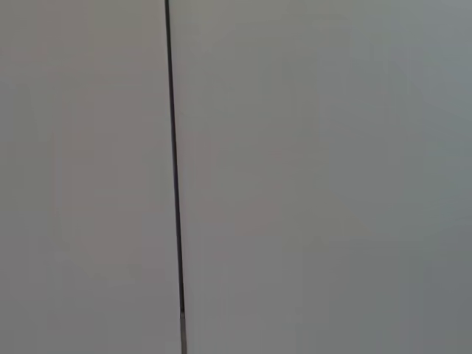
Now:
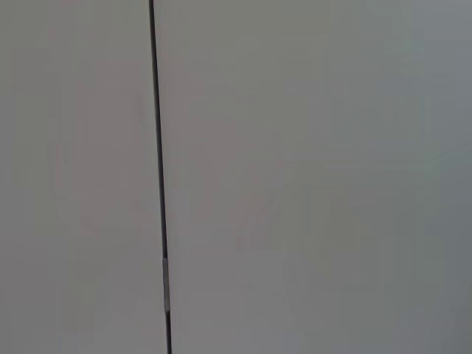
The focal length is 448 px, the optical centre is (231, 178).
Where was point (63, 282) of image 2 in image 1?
[87, 337]
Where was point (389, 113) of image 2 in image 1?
[393, 172]
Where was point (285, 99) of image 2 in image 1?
[294, 159]
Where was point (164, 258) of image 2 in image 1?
[182, 312]
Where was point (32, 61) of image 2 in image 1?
[63, 129]
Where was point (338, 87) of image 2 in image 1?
[343, 148]
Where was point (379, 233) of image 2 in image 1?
[389, 286]
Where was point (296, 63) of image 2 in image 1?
[304, 127]
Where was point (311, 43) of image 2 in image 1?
[317, 109]
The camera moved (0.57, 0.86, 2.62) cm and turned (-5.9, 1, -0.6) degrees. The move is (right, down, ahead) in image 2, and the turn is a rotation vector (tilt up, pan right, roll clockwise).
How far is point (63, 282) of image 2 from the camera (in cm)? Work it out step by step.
Match in image 1: (87, 337)
Lens distortion: small
Without the rotation = (87, 337) rotated by (5.9, -1, 0.6) degrees = (81, 286)
Shift in x = 81 − 63 = 18 px
Pixels from centre = 81 − 231 = -150 px
Depth = (focal length × move right − pixels from centre × move ahead) ÷ shift = (448 × 0.57 − (-150) × 2.62) ÷ 18 = (255.36 − (-393)) ÷ 18 = 648.36 ÷ 18 = 36.0 cm
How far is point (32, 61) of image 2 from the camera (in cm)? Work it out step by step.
Match in image 1: (63, 129)
Lens distortion: small
Without the rotation = (63, 129) rotated by (5.9, -1, 0.6) degrees = (52, 79)
Shift in x = 52 − 32 = 20 px
Pixels from centre = 52 − 231 = -179 px
Depth = (focal length × move right − pixels from centre × move ahead) ÷ shift = (448 × 0.57 − (-179) × 2.62) ÷ 20 = (255.36 − (-468.98)) ÷ 20 = 724.34 ÷ 20 = 36.2 cm
